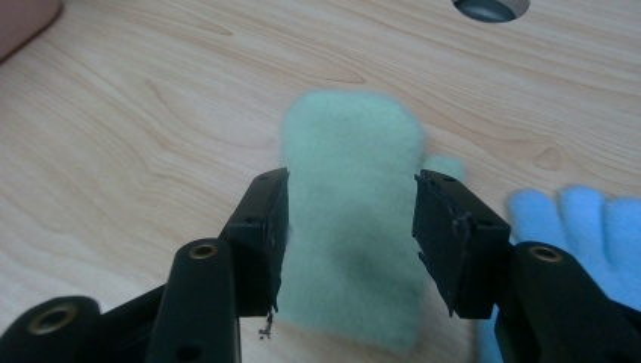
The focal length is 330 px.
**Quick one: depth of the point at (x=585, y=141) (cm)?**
16.5 centimetres.

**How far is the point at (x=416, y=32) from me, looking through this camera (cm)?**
20.6 centimetres.

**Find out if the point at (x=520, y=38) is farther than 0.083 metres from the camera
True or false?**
True.

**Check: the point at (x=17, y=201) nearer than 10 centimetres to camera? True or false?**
False.

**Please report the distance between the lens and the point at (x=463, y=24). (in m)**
0.206 metres.

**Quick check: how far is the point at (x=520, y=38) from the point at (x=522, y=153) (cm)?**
8.2 centimetres.

